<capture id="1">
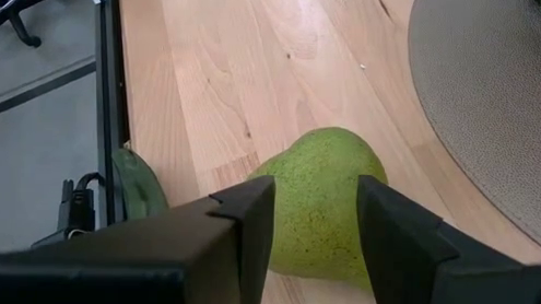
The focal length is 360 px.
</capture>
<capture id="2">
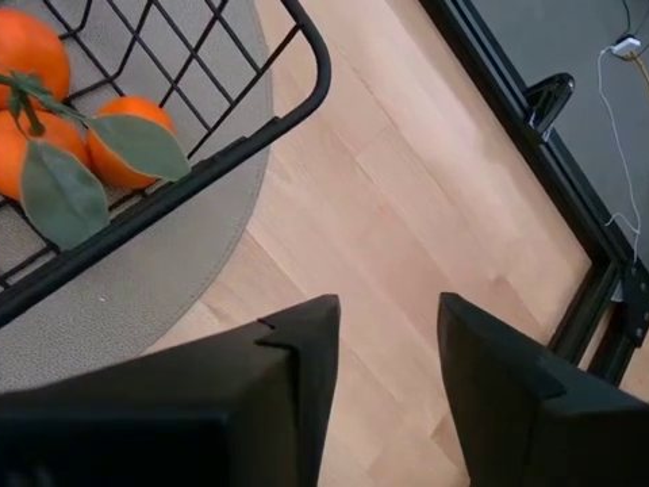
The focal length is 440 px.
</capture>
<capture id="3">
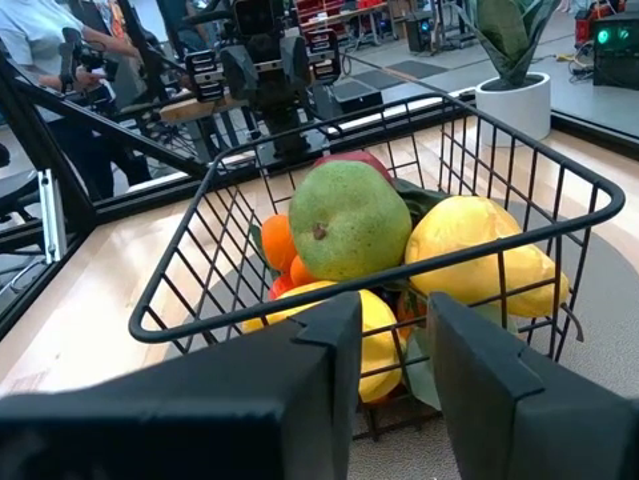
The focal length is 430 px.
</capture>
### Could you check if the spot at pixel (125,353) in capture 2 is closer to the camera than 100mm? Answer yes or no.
no

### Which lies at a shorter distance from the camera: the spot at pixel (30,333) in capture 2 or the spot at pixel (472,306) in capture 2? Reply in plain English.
The spot at pixel (472,306) in capture 2 is closer.

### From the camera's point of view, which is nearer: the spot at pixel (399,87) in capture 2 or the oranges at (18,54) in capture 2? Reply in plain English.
The oranges at (18,54) in capture 2 is nearer the lens.

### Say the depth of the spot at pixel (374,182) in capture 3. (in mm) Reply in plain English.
Estimated at 263mm.

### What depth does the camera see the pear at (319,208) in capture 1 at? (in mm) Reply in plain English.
Approximately 149mm.

